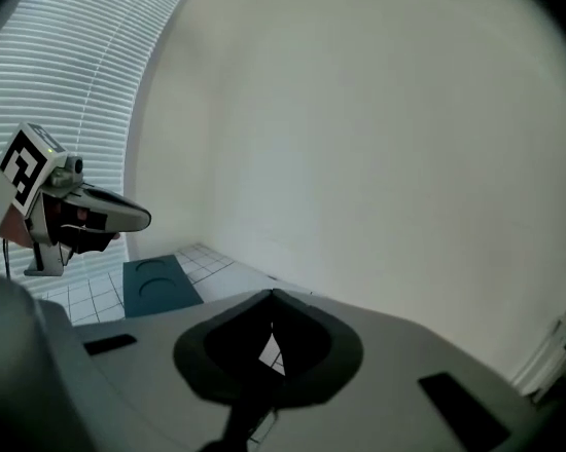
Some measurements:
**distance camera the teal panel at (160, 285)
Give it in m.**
0.273

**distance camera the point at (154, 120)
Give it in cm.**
34.6

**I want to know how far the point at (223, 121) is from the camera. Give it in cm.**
48.9

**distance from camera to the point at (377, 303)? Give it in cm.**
38.3

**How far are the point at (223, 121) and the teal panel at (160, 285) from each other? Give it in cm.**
57.1

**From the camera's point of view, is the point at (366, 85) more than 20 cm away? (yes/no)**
Yes

